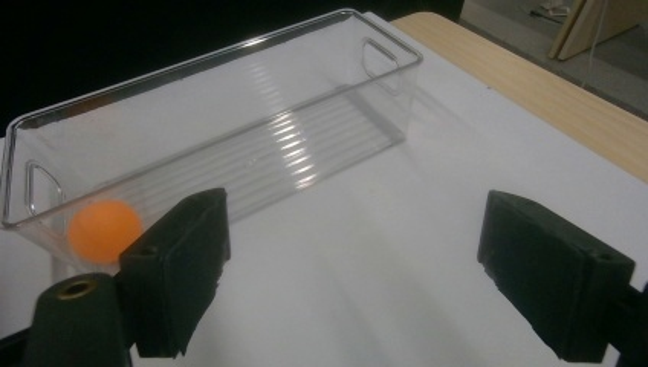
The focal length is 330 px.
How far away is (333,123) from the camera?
223 millimetres

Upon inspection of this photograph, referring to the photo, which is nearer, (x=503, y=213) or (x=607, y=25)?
(x=503, y=213)

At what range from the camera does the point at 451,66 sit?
0.34 metres

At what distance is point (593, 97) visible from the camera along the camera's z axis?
1.063ft

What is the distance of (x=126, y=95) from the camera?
234 mm

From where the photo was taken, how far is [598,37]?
1.45 metres

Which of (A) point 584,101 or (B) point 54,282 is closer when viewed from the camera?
(B) point 54,282

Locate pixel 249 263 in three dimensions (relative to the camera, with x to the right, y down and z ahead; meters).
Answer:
(-0.048, 0.053, 0.217)

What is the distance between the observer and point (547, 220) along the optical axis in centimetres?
7.8

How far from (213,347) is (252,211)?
9.2 centimetres

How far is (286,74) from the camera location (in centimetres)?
28.7

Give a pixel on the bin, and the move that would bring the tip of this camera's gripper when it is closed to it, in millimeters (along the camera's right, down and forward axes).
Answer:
(230, 121), offset (-91, -61, 179)

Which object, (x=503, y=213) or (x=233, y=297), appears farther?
(x=233, y=297)

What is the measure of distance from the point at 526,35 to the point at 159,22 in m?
1.61

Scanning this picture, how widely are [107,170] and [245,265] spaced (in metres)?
0.15

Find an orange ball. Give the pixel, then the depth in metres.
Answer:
[106,230], 0.194 metres

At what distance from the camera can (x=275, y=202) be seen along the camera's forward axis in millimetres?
247

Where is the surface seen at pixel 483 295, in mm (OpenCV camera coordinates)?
(95, 66, 195)

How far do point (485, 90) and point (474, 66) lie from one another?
0.07 m
